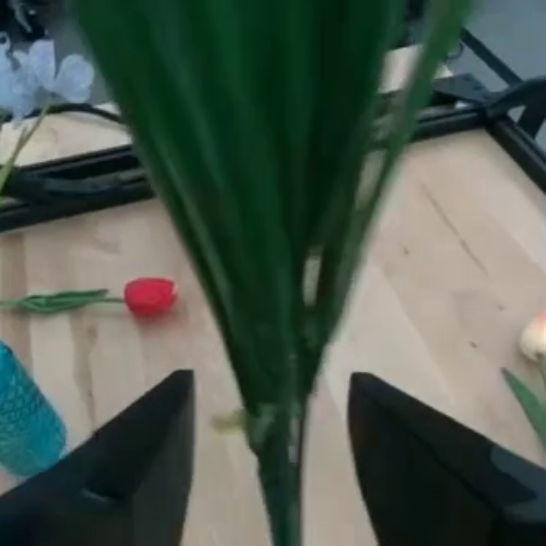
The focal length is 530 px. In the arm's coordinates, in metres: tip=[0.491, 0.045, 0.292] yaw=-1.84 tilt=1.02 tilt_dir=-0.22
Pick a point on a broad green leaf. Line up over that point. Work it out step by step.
Broad green leaf: at (527, 399)
Going straight down, the gripper lands at: (275, 389)
Gap right in the image ~ 0.205 m
Gap up in the image ~ 0.141 m
Image right, in the arm's axes = (cos(yaw), sin(yaw)) = (cos(-1.84), sin(-1.84)) = (-0.266, -0.964)
Image up, in the arm's axes = (-sin(yaw), cos(yaw)) = (0.964, -0.266)
Move = gap right * image right + gap up * image up = 0.205 * (-0.266, -0.964) + 0.141 * (0.964, -0.266) = (0.081, -0.235) m
Goal = tip + move = (0.491, 0.045) + (0.081, -0.235) = (0.572, -0.190) m
Length of the move = sqrt(0.081**2 + (-0.235)**2) = 0.249 m
Lined up before moving (within 0.02 m)? 0.249 >= 0.02, so no
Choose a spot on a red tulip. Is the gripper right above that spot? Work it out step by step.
Red tulip: at (151, 289)
Going straight down, the gripper lands at: (275, 389)
Gap right in the image ~ -0.096 m
Gap up in the image ~ 0.237 m
Image right, in the arm's axes = (cos(yaw), sin(yaw)) = (cos(-1.84), sin(-1.84)) = (-0.266, -0.964)
Image up, in the arm's axes = (-sin(yaw), cos(yaw)) = (0.964, -0.266)
Move = gap right * image right + gap up * image up = -0.096 * (-0.266, -0.964) + 0.237 * (0.964, -0.266) = (0.254, 0.030) m
Goal = tip + move = (0.491, 0.045) + (0.254, 0.030) = (0.745, 0.075) m
Length of the move = sqrt(0.254**2 + 0.030**2) = 0.256 m
Lined up (within 0.02 m)? 0.256 >= 0.02, so no
